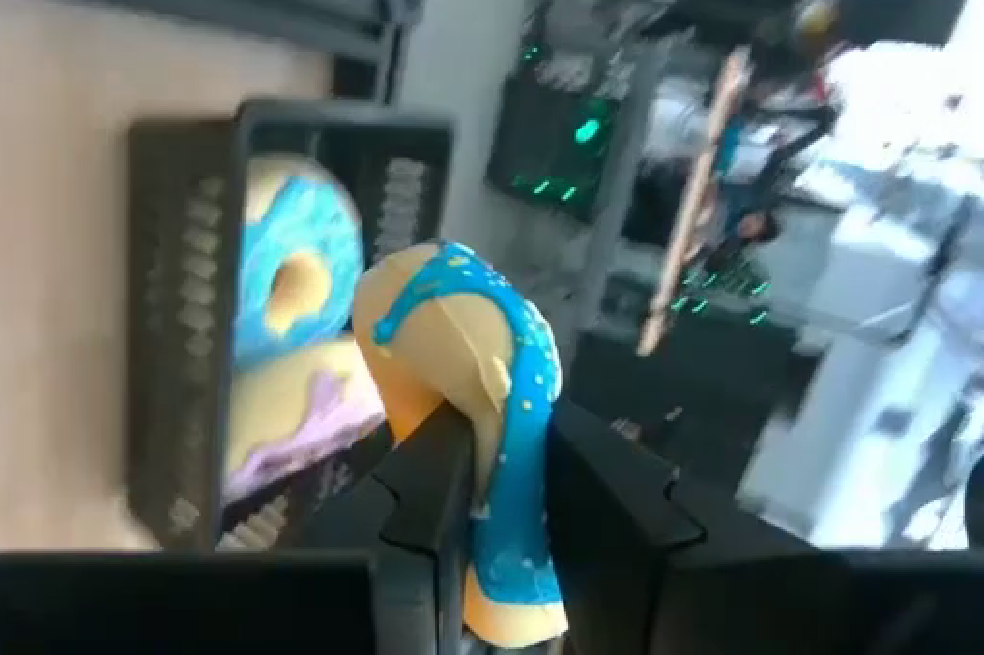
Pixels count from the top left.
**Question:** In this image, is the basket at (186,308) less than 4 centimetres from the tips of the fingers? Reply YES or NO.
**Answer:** NO

